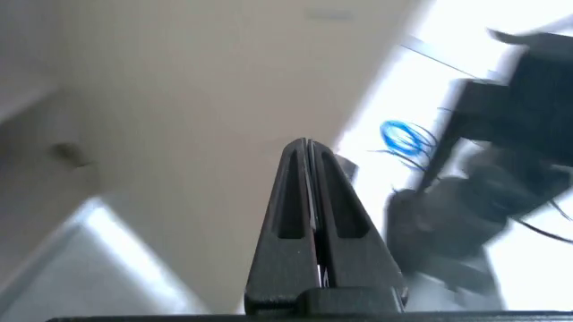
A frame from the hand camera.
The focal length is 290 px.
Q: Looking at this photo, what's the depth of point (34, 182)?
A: Approx. 0.559 m.
